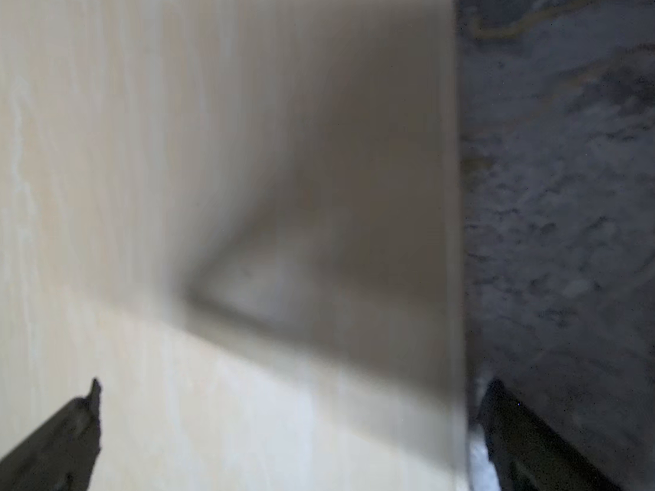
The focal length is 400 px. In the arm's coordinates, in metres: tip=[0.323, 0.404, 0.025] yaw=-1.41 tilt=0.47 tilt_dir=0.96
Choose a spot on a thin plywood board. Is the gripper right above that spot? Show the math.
Thin plywood board: pixel (110, 66)
Going straight down, the gripper lands at: (313, 394)
Error right in the image: about -0.059 m
Error up in the image: about 0.081 m
Image right, in the arm's axes = (cos(yaw), sin(yaw)) = (cos(-1.41), sin(-1.41)) = (0.160, -0.987)
Image up, in the arm's axes = (-sin(yaw), cos(yaw)) = (0.987, 0.160)
Move = error right * image right + error up * image up = -0.059 * (0.160, -0.987) + 0.081 * (0.987, 0.160) = (0.071, 0.071) m
Target = tip + move = (0.323, 0.404) + (0.071, 0.071) = (0.394, 0.475) m
Length of the move = sqrt(0.071^2 + 0.071^2) = 0.100 m
Lined up (within 0.02 m)? 0.100 >= 0.02, so no
